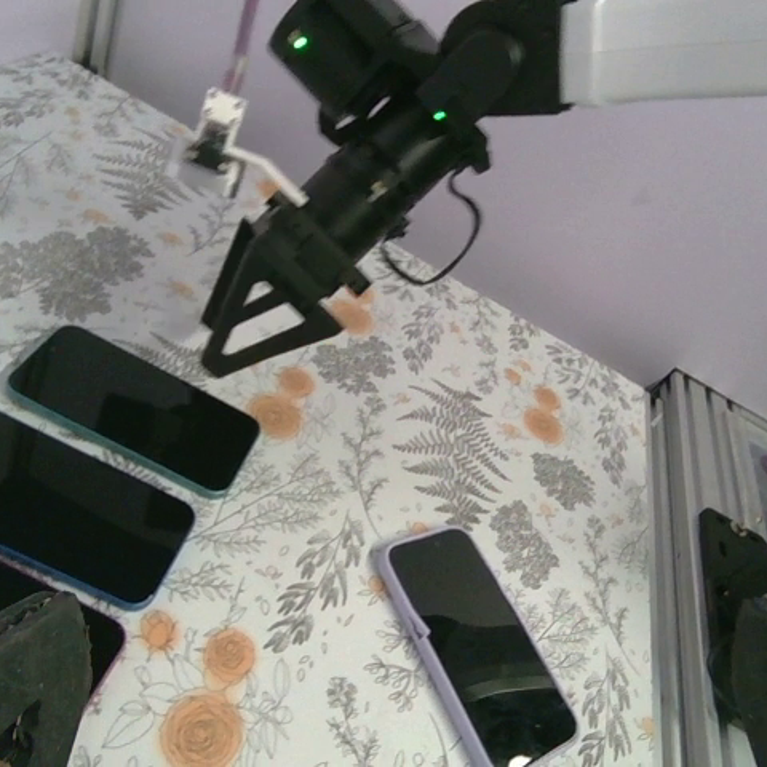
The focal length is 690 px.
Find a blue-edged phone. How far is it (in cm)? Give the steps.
Position in the image: (8, 486)
Edge pixels: (11, 555), (65, 444)
Apparent size = √((65 - 11)² + (555 - 444)²) = 123 px
Actual size ≈ 6.9 cm
Distance from the camera = focal length · actual size / apparent size = 690 · 6.9 / 123 = 38.7 cm
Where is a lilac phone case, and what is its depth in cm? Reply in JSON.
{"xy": [408, 615], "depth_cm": 41.8}
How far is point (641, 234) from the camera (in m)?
0.712
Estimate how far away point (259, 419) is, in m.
0.482
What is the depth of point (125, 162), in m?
0.613
